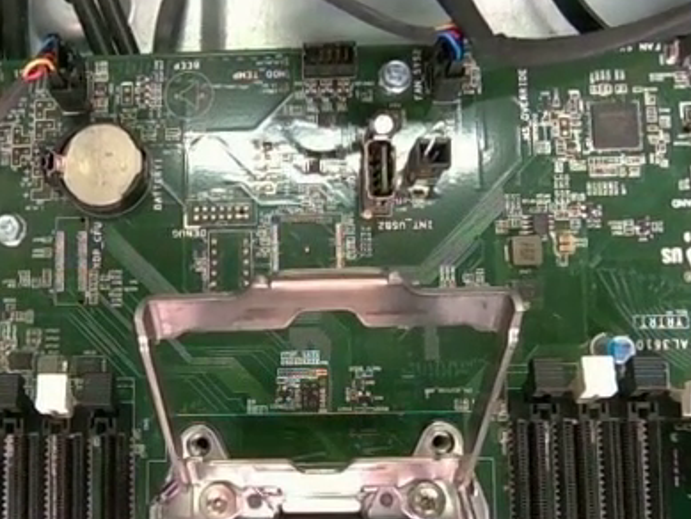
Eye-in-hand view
How far back from the lens is the cpu cover at (230, 306)? Answer in a sentence.
Answer:
It's roughly 16.3 centimeters from the lens.
Depth-wise, the spot at pixel (432, 23) or the spot at pixel (292, 263): which comes first? Tell me briefly.
Answer:
Closer: the spot at pixel (292, 263)
Depth check: is the spot at pixel (217, 358) in front of the spot at pixel (578, 13) from the camera's point of view? Yes or no?
Answer:
yes
How far apart, point to point, are the cpu cover at (230, 306) and the spot at pixel (292, 263)? Answer in a sentence.
Answer:
They're about 1.8 centimeters apart.
What's the camera's distance to the spot at pixel (480, 134)? Tell me briefly.
Answer:
About 17.7 centimeters from the camera.
I need to know: is the spot at pixel (555, 79) over 40 centimeters from the camera? Yes or no?
Answer:
no
